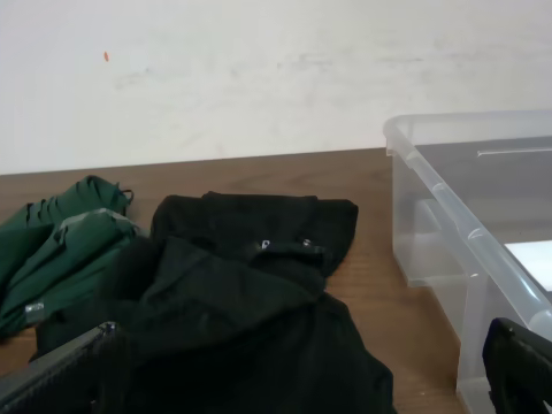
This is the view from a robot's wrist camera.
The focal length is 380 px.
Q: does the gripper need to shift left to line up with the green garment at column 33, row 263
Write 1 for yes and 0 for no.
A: 1
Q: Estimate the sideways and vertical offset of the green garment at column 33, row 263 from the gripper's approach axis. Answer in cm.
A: Left by 22.3cm, down by 10.8cm
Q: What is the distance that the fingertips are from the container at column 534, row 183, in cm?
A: Approx. 37.9cm
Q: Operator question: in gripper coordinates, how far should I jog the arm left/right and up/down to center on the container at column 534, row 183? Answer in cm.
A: Right by 24.2cm, down by 7.3cm
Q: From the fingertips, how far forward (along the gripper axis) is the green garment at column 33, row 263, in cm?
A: Approx. 18.8cm
